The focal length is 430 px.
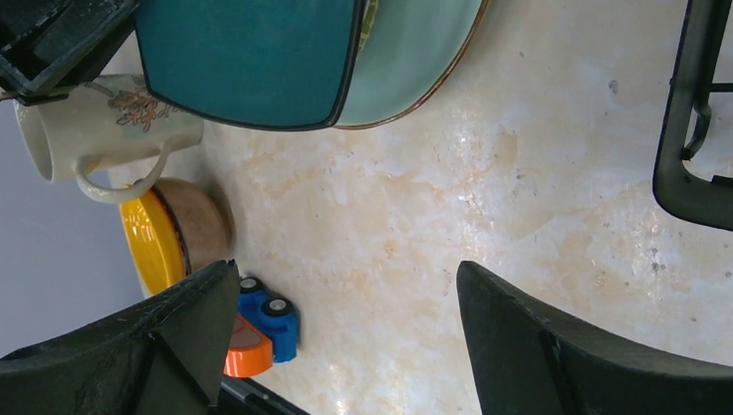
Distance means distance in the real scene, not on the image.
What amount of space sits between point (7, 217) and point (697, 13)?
82.6cm

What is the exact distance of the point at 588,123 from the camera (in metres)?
0.199

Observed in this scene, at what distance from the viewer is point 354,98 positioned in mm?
266

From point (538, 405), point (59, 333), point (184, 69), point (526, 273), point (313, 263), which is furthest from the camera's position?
point (59, 333)

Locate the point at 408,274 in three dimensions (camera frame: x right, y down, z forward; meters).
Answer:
(0.029, 0.046, 0.300)

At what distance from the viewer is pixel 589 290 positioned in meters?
0.220

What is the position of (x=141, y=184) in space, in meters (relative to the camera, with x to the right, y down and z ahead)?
(-0.198, -0.020, 0.373)

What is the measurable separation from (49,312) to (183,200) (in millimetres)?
484

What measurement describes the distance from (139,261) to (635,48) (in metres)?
0.466

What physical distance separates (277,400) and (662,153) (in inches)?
19.03

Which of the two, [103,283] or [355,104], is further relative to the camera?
[103,283]

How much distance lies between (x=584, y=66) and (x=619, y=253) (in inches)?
3.49

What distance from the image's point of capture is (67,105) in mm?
335

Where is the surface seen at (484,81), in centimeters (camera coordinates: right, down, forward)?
(6.1, -6.6, 22.6)

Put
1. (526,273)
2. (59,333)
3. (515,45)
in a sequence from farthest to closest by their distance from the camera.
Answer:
1. (59,333)
2. (526,273)
3. (515,45)

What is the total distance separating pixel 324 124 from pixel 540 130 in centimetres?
10.6

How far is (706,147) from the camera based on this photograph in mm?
173

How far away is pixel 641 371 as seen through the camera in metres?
0.057

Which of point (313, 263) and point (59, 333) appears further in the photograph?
point (59, 333)

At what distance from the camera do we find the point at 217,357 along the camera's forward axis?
0.123 meters

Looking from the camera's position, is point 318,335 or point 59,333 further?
point 59,333

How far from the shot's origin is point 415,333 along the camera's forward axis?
12.28 inches

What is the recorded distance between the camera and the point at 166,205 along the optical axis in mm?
388
